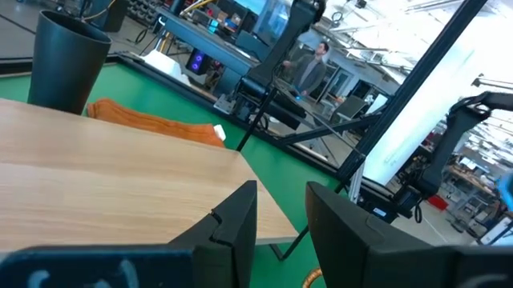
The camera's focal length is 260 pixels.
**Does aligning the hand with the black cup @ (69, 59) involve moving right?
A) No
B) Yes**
A) No

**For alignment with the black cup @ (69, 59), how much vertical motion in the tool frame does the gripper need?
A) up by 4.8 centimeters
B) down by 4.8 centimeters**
A) up by 4.8 centimeters

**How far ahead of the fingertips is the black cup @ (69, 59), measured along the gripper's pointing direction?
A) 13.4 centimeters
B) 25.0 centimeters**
B) 25.0 centimeters

